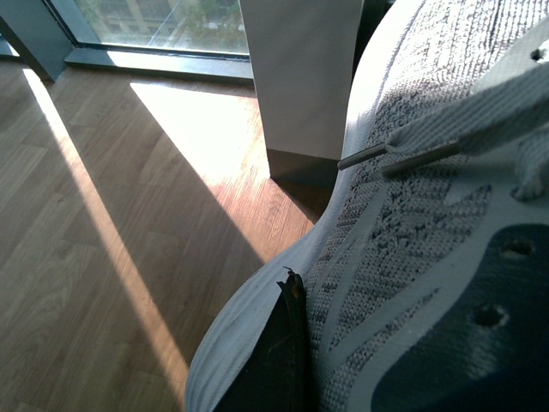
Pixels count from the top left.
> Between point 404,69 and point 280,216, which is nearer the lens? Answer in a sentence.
The closer one is point 404,69.
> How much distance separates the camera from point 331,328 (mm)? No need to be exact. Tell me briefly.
Roughly 75 millimeters.
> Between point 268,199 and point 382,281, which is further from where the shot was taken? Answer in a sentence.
I think point 268,199.
